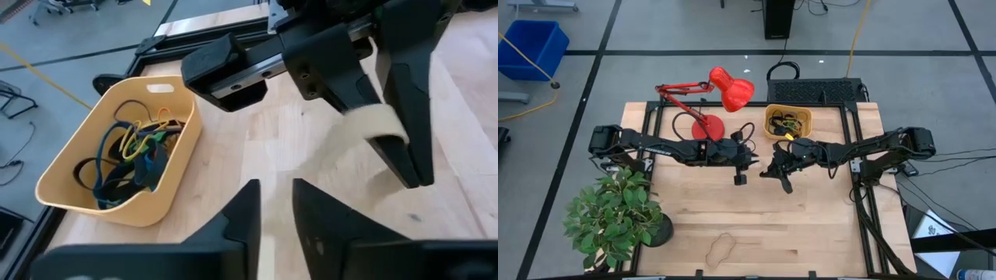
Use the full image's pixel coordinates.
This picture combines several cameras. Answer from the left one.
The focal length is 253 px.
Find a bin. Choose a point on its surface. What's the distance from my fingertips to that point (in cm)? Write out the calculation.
Where the fingertips would meet: at (274, 186), depth ≈ 11.0 cm
Bin: at (168, 175), depth ≈ 29.1 cm
Forward = object depth - fingertip depth = 29.1 - 11.0 = 18.1 cm
Right of the fingertips ≈ -10.6 cm
Down from the fingertips ≈ 1.9 cm
Total distance = √(forward² + right² + down²) = √(18.1² + (-10.6)² + 1.9²) = 21.1 cm
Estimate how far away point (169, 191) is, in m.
0.300
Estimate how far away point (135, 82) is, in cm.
36.8
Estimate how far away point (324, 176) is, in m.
0.289
